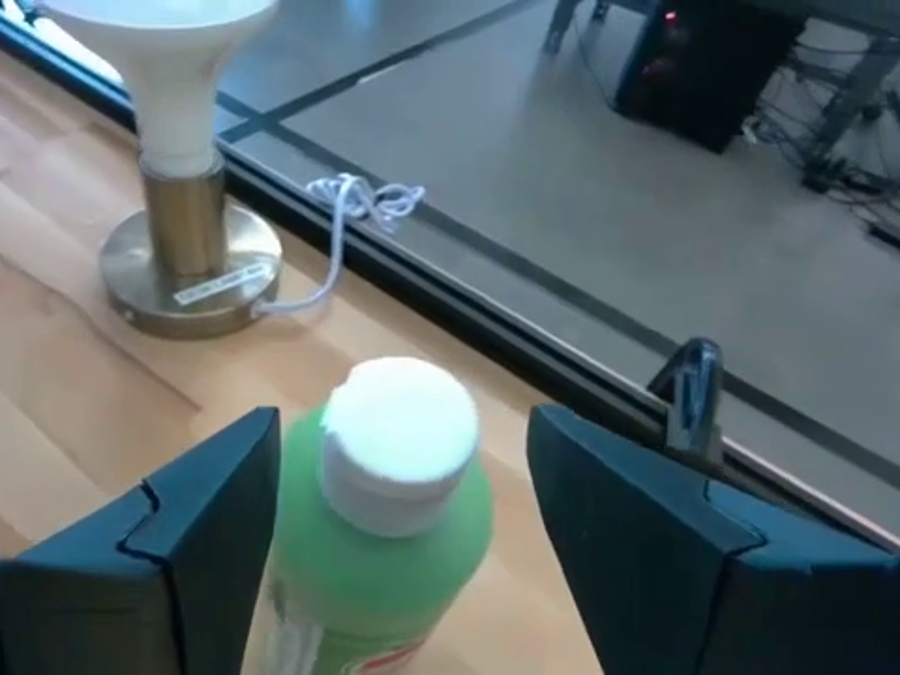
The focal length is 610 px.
Q1. How far are the fingers' ends from the upright green paint bottle at pixel [402, 460]? Roughly is fine.
A1. 10 millimetres

